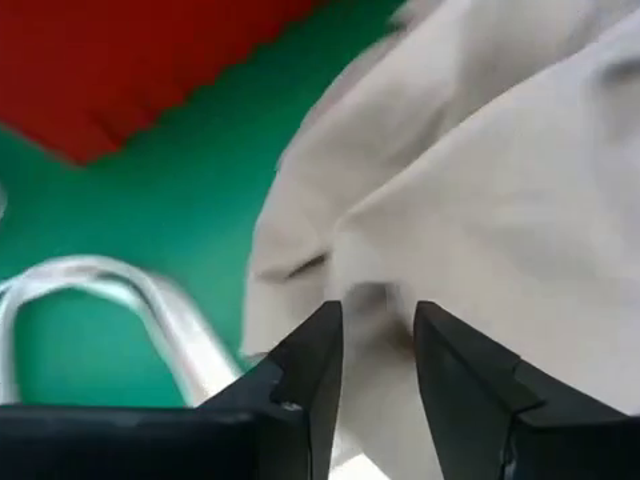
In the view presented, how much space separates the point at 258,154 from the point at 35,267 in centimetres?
18.4

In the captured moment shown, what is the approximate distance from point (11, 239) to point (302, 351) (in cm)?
35.9

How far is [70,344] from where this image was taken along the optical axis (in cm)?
32.1

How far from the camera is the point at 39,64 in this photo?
0.23m

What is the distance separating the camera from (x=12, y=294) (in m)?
0.30

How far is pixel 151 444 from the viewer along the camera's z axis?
3.5cm

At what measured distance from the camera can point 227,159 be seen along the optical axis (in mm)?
350

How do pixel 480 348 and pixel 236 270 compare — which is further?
pixel 236 270

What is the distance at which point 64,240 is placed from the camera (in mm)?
339

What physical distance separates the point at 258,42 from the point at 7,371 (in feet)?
1.03

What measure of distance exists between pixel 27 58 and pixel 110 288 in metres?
0.16

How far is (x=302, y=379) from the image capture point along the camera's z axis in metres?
0.07

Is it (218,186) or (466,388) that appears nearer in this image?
(466,388)

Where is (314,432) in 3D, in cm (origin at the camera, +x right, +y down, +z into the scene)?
(-0.1, 2.9, 6.5)

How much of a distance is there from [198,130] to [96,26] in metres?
0.12

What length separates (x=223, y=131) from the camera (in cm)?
35.6

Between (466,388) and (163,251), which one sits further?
(163,251)

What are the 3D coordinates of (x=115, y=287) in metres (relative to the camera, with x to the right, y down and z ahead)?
(-0.148, 0.034, 0.312)

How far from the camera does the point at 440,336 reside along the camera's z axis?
82mm

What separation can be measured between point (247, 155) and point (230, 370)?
0.17 meters

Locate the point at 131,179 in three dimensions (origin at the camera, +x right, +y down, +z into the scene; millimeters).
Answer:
(-152, -49, 349)
